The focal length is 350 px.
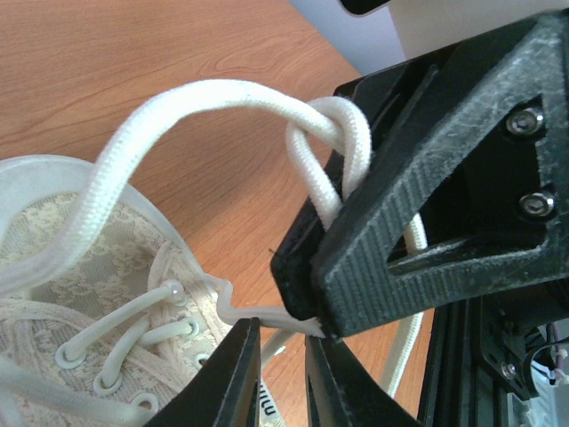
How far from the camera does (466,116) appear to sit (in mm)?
69

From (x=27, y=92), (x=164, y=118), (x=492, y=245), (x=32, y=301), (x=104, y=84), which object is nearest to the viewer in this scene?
(x=164, y=118)

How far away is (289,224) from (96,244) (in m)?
0.16

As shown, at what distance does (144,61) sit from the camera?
289 millimetres

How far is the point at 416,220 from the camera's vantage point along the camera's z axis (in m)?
0.08

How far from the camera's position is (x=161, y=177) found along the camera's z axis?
23.6 centimetres

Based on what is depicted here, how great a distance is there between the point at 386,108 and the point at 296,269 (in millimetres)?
50

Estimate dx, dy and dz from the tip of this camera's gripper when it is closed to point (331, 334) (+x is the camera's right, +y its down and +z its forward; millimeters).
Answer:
(9, -12, -30)

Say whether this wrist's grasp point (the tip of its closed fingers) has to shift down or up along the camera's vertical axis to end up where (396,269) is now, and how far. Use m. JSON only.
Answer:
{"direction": "up", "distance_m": 0.023}

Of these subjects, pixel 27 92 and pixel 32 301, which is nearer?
pixel 32 301

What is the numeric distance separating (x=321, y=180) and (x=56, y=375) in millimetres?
105

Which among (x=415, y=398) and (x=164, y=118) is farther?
(x=415, y=398)

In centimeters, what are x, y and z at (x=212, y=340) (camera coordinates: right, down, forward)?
(-2.8, 5.2, 14.4)

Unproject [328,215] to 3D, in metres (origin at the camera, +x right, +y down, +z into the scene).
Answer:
(0.010, 0.000, 0.071)

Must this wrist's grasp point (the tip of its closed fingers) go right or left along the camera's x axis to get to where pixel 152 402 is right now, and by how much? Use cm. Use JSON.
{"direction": "left", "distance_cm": 4.3}

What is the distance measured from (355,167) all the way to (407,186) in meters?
0.01

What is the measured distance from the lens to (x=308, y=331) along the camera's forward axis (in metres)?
0.08

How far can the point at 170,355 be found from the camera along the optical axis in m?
0.13

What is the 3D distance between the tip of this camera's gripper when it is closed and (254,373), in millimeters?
23

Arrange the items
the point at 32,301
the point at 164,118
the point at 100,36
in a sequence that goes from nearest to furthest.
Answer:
the point at 164,118
the point at 32,301
the point at 100,36

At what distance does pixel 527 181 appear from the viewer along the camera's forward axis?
0.08m

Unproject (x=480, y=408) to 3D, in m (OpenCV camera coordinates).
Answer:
(0.168, 0.163, 0.290)

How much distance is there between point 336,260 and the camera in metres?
0.06

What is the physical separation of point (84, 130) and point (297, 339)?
0.636 feet

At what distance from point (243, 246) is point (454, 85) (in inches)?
7.40

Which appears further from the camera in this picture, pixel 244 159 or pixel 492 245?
pixel 244 159

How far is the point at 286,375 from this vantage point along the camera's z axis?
0.21 metres
